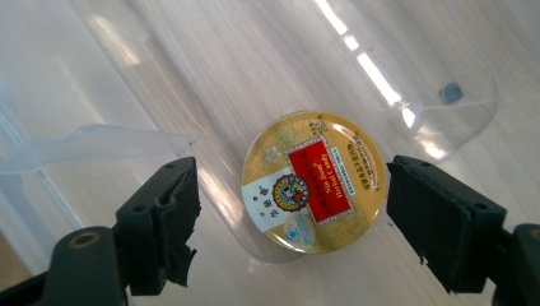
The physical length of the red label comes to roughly 4 cm.
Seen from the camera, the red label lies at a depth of 13 cm.
